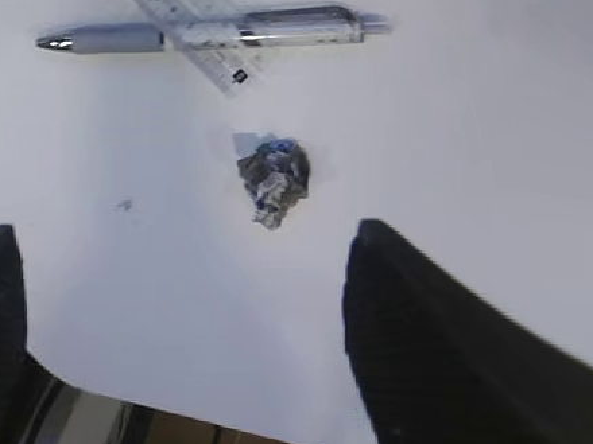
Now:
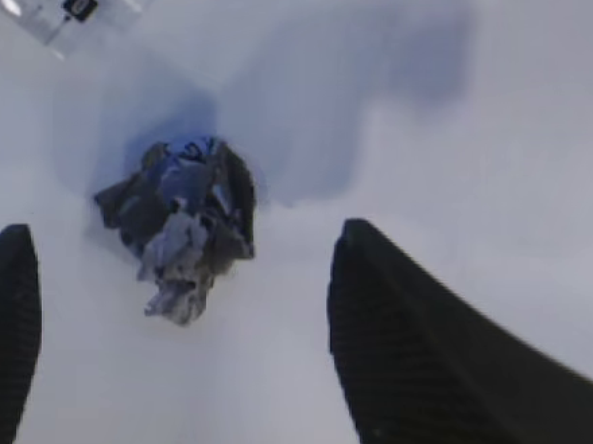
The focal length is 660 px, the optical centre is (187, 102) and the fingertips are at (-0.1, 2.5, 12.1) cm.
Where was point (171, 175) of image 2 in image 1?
[272, 157]
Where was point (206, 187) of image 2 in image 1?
[288, 164]
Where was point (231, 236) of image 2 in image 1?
[297, 187]
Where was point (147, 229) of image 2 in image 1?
[258, 179]
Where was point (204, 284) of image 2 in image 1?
[282, 210]
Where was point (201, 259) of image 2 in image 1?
[282, 192]
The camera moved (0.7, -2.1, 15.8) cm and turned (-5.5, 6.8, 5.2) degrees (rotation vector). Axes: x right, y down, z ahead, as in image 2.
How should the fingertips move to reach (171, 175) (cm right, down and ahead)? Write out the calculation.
Same point in image 1: (272, 157)
Lens distortion: small
With the camera's turn undone = (272, 157) rotated by (5.5, -6.8, -5.2) degrees = (195, 89)
Shift in y = 89 - 175 = -86 px
Pixels from centre = 89 - 102 = -13 px
Depth = (focal length × move down - pixels from centre × move ahead) / shift = (660 × (-2.1) - (-13) × 15.8) / (-86) = (-1386 - (-205.4)) / (-86) = -1180.6 / (-86) = 13.7 cm
Right of the camera = (x - centre x) × depth / focal length = (171 - 187) × 13.7 / 660 = -0.3 cm
Down from the camera = (y - centre y) × depth / focal length = (175 - 102) × 13.7 / 660 = 1.5 cm
From the fingertips = (right, down, depth) - fingertips = (-0.3, 1.5, 13.7) - (-0.1, 2.5, 12.1) = (-0.2, -1.0, 1.6) cm
Is that point where the fingertips would close? no
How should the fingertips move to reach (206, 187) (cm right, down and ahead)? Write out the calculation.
Same point in image 1: (288, 164)
Lens distortion: small
With the camera's turn undone = (288, 164) rotated by (5.5, -6.8, -5.2) degrees = (211, 94)
Shift in y = 94 - 187 = -93 px
Pixels from centre = 94 - 102 = -8 px
Depth = (focal length × move down - pixels from centre × move ahead) / shift = (660 × (-2.1) - (-8) × 15.8) / (-93) = (-1386 - (-126.4)) / (-93) = -1259.6 / (-93) = 13.5 cm
Right of the camera = (x - centre x) × depth / focal length = (206 - 187) × 13.5 / 660 = 0.4 cm
Down from the camera = (y - centre y) × depth / focal length = (187 - 102) × 13.5 / 660 = 1.7 cm
From the fingertips = (right, down, depth) - fingertips = (0.4, 1.7, 13.5) - (-0.1, 2.5, 12.1) = (0.5, -0.8, 1.4) cm
Is that point where the fingertips would close? no
